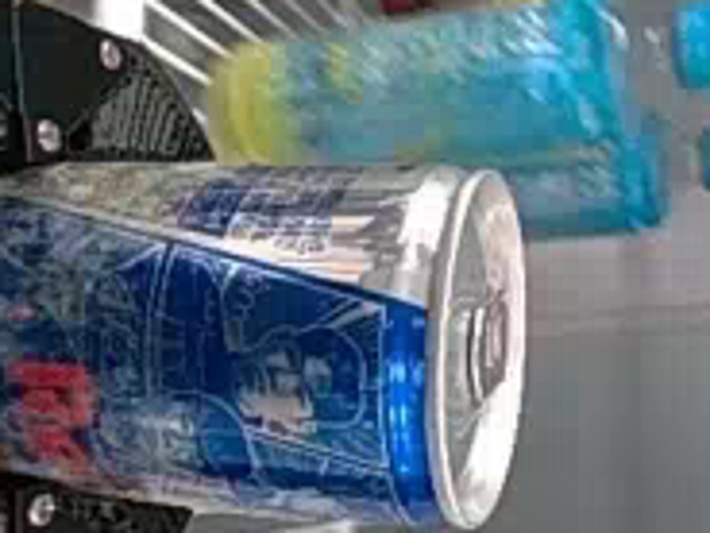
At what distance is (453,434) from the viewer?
0.111 metres

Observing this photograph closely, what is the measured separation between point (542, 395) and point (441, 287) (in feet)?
1.563

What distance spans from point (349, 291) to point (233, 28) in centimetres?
29.1

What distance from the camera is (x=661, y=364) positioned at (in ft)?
1.746

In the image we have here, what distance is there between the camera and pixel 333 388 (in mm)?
111

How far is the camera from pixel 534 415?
1.846 ft

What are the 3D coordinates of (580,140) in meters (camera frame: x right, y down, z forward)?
(0.083, -0.046, 0.301)

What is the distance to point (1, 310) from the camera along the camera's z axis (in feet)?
0.432

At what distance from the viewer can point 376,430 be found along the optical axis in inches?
4.29

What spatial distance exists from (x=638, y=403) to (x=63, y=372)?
1.555 ft

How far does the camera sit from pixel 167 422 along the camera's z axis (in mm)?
121

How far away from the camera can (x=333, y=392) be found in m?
0.111

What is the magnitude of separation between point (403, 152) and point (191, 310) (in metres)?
0.215

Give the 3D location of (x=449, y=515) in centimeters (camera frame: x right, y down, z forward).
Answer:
(1.3, 3.4, 11.3)

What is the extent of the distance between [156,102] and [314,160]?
0.174m

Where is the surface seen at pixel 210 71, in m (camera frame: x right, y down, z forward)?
(-0.057, -0.079, 0.359)

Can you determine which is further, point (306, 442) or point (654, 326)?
point (654, 326)

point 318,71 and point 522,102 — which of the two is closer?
point 522,102

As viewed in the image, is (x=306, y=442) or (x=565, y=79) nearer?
(x=306, y=442)

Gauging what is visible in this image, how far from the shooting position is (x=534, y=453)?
1.828ft

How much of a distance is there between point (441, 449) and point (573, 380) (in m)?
0.472

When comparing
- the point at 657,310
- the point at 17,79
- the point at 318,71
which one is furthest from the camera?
the point at 657,310

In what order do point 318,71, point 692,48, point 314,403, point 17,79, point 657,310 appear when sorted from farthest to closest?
point 657,310
point 318,71
point 692,48
point 17,79
point 314,403
